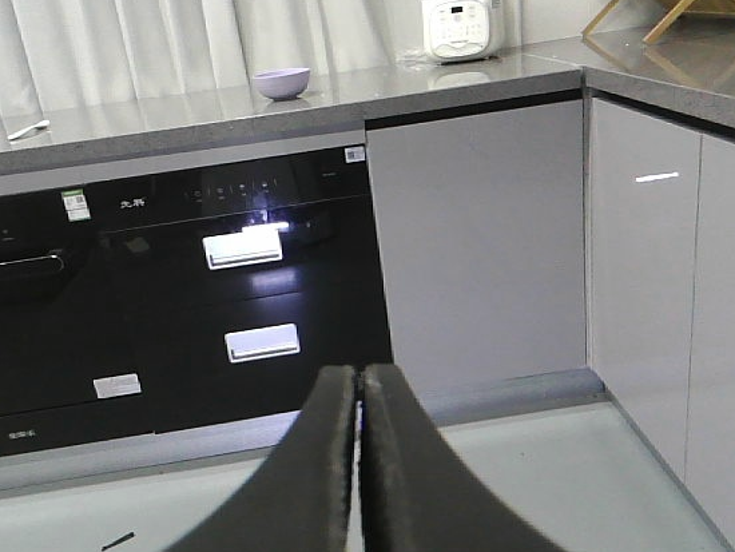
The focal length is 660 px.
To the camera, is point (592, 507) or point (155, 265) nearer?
point (592, 507)

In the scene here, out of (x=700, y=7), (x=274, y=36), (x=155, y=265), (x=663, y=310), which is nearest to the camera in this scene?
(x=663, y=310)

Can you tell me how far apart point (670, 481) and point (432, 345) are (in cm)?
55.9

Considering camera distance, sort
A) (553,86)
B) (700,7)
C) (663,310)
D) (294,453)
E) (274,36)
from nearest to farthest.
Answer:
(294,453) → (663,310) → (553,86) → (700,7) → (274,36)

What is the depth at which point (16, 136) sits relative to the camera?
1.481 metres

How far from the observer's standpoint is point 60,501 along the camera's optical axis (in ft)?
5.323

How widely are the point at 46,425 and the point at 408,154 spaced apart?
1047 millimetres

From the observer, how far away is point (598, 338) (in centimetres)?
153.2

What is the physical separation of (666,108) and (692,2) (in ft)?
1.735

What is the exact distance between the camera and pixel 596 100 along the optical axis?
1.314 m

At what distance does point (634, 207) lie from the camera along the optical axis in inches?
48.44

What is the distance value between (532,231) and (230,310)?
696 mm

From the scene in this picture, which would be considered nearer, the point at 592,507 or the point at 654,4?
the point at 592,507

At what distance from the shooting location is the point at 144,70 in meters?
1.879

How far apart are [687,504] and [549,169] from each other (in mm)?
711

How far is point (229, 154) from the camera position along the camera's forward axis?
1.364 meters

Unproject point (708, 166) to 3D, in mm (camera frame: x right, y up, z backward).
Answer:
(491, 158, -968)

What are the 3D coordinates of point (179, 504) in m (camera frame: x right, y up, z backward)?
(-0.429, -0.522, -1.555)

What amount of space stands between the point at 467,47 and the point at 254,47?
62.6cm

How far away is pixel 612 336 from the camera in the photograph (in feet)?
4.717

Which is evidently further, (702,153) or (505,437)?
(505,437)

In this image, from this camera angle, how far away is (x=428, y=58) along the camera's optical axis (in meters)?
1.908

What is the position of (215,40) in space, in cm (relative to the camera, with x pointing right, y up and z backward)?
(-42.5, 66.1, -185.6)
